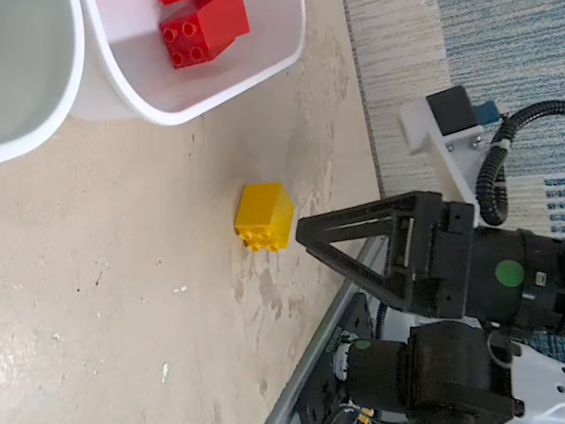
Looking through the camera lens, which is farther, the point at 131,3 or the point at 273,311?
the point at 273,311

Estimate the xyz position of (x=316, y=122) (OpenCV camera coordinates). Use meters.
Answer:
(0.031, -0.094, 0.611)

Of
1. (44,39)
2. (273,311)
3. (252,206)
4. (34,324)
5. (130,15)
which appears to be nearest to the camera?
(44,39)

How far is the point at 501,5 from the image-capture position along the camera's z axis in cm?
70.5

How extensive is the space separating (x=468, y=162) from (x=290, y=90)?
21.1cm

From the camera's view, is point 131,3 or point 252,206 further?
point 252,206

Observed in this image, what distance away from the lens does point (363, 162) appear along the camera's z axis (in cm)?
74.6

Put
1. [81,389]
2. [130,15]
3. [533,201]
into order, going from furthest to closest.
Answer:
[533,201], [130,15], [81,389]

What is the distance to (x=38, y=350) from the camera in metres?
0.254

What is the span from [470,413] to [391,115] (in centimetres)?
41.0

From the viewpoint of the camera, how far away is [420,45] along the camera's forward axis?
751 mm

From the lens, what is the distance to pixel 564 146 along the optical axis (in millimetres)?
741

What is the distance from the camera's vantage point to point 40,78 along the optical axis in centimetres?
19.6

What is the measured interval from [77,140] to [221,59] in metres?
0.142

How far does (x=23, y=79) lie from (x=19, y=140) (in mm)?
43

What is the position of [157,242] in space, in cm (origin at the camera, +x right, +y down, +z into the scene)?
(-8.3, 1.9, 34.4)

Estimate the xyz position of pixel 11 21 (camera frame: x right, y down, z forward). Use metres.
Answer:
(-0.114, -0.075, 0.203)

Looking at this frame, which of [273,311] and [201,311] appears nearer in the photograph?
[201,311]

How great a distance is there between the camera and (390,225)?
0.365m

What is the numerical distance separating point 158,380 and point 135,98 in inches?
7.19

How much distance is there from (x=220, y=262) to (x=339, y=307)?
245 mm

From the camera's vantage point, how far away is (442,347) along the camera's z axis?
0.516 meters

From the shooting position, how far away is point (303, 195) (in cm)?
56.5
